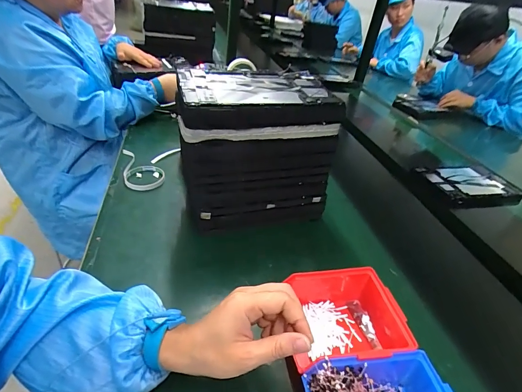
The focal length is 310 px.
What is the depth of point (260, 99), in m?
0.488
